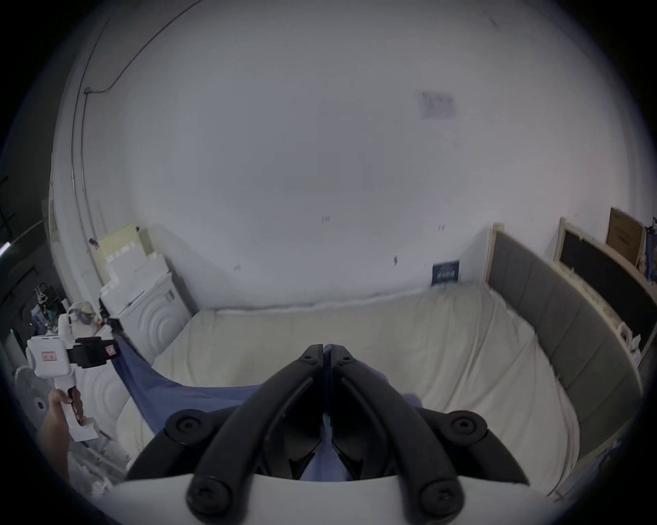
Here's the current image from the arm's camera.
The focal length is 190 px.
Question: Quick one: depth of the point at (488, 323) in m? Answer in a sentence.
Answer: The camera is separated from the point at (488, 323) by 0.635 m.

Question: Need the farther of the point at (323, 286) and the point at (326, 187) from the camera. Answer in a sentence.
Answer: Between the point at (323, 286) and the point at (326, 187), the greater distance from the camera belongs to the point at (323, 286).

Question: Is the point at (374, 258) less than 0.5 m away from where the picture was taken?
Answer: Nope.

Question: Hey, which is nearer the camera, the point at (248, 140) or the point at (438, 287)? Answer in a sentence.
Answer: Comparing the point at (248, 140) and the point at (438, 287), the smaller distance from the camera belongs to the point at (248, 140).

